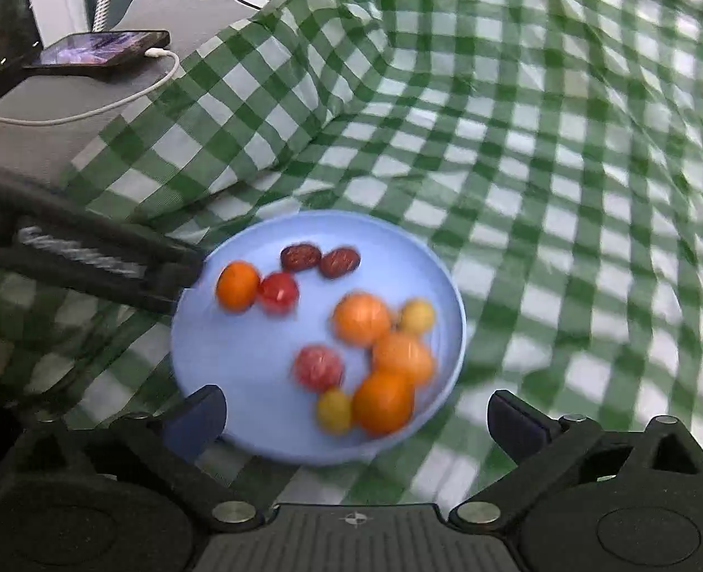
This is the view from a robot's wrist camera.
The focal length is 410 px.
Prompt: How much is the distance from the light blue plate at [238, 367] to the large orange at [383, 402] in m?
Response: 0.105 meters.

Prompt: How much is the distance from the surface at [408, 222] to the phone at [99, 49] in m?
Response: 0.330 meters.

Prompt: How much is the distance from the surface at [442, 488] to the surface at [109, 101] in m?
Response: 0.366 meters.

Prompt: How much is the distance from the surface at [227, 15] to the surface at [370, 262] in m?
Response: 0.312 meters.

Prompt: How much is the distance from the surface at [96, 182] to the surface at [693, 232] in m?
Response: 0.572 meters.

